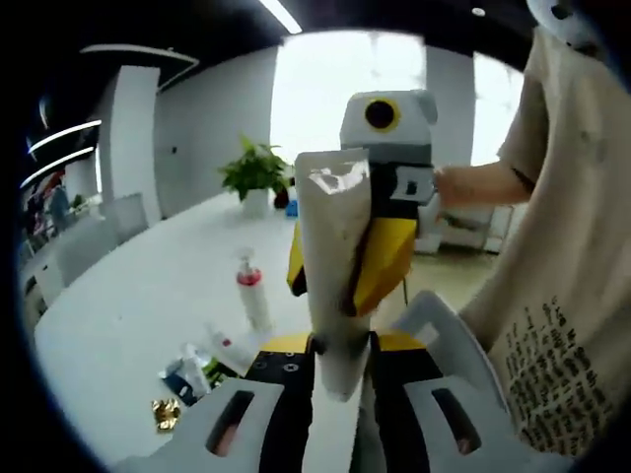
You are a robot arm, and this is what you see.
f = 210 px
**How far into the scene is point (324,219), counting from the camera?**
Depth: 7.2cm.

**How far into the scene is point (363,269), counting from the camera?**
Depth: 8.6cm.

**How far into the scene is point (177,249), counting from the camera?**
Depth: 62.9cm.

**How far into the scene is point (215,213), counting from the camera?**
Depth: 100.3cm.

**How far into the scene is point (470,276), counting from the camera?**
Depth: 178.9cm.

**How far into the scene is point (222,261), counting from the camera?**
Depth: 58.4cm.

